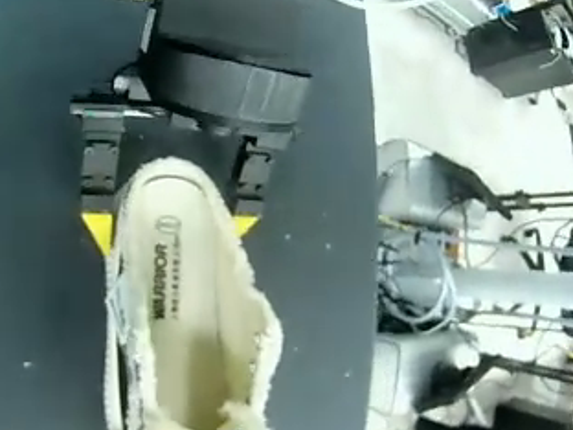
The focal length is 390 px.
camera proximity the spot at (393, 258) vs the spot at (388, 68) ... spot at (393, 258)
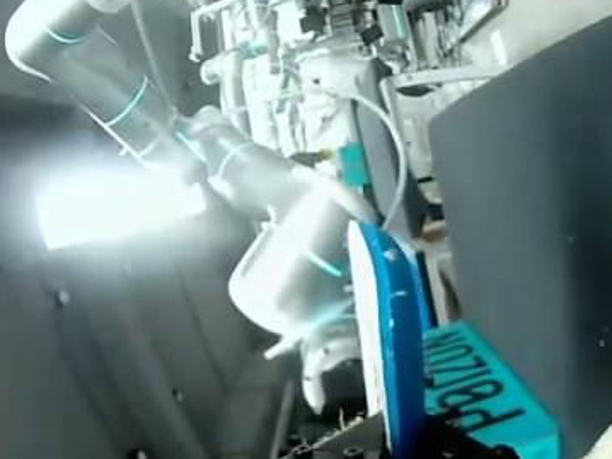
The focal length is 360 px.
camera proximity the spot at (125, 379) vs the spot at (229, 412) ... spot at (125, 379)
